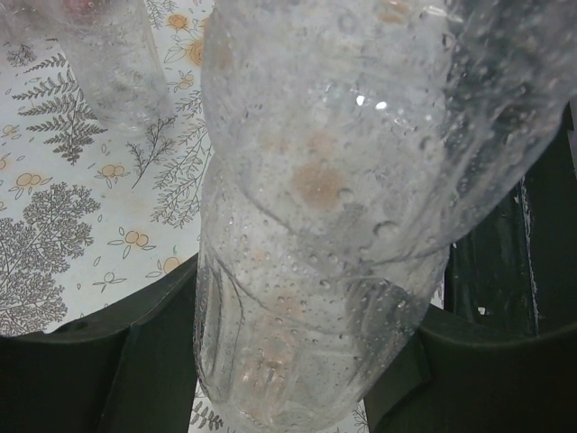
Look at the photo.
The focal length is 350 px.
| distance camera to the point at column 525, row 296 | 0.268 meters |
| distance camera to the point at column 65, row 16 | 0.200 meters |
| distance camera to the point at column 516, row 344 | 0.047 meters |
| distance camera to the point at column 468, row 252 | 0.281 meters |
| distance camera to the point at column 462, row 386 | 0.059 meters |
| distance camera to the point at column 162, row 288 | 0.100 meters |
